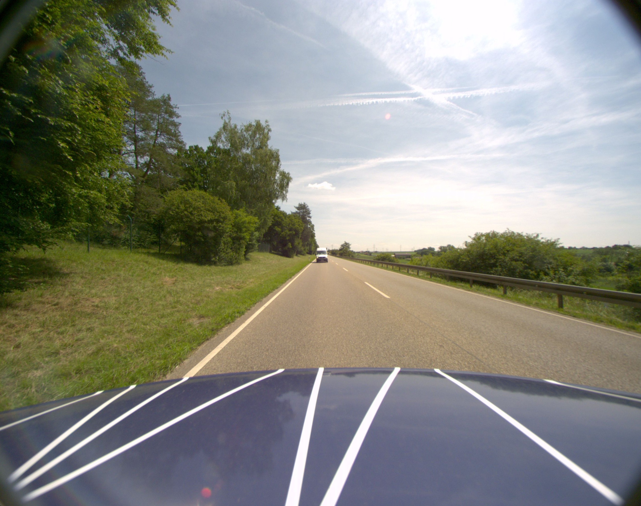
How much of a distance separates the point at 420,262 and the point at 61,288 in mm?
25032

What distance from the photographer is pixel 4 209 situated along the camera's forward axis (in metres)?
4.63

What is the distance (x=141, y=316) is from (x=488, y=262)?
15878mm

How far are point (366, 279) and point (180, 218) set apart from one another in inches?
542

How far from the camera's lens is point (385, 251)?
38.3 m

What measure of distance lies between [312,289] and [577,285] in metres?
11.7

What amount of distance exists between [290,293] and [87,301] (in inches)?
253

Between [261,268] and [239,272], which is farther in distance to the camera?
[261,268]

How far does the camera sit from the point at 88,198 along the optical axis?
23.3ft

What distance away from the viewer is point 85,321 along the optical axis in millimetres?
5567

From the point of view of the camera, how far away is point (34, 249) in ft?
17.7

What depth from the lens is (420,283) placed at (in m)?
12.8

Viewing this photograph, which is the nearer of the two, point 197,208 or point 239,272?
point 197,208

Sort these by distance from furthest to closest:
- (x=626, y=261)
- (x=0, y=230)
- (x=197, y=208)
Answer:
1. (x=197, y=208)
2. (x=626, y=261)
3. (x=0, y=230)

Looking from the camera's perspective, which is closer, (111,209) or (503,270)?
(111,209)

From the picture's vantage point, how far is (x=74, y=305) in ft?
20.9

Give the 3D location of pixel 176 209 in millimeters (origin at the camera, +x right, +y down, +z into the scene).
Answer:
(-10594, -3368, 16423)

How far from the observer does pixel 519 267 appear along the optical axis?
37.5ft

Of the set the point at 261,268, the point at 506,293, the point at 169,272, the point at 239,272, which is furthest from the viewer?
the point at 261,268

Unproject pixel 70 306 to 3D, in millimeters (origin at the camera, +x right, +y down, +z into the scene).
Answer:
(-6883, 1398, 6154)

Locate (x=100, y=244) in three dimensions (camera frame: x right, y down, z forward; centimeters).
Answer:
(-1824, -87, 1858)

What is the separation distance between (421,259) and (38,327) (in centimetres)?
2373

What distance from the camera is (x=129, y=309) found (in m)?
6.74
